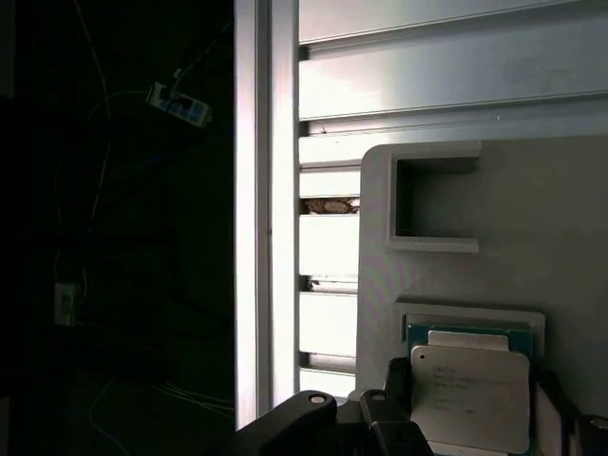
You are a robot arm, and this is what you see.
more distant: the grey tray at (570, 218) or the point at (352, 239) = point at (352, 239)
